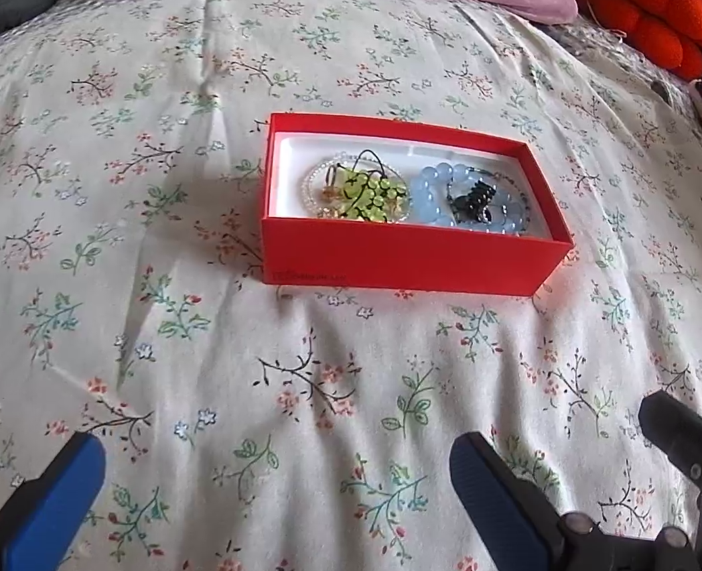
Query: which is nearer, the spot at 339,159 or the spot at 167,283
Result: The spot at 167,283, it seems.
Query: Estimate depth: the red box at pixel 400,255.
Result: The red box at pixel 400,255 sits about 0.220 m away.
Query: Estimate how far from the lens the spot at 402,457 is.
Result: I'd say 0.196 m.
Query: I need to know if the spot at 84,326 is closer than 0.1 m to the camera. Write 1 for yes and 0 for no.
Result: 0
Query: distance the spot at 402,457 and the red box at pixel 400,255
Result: That's roughly 0.105 m.
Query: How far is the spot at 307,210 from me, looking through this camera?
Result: It's about 0.229 m away.
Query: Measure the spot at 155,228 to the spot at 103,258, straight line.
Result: About 0.039 m, straight-line.
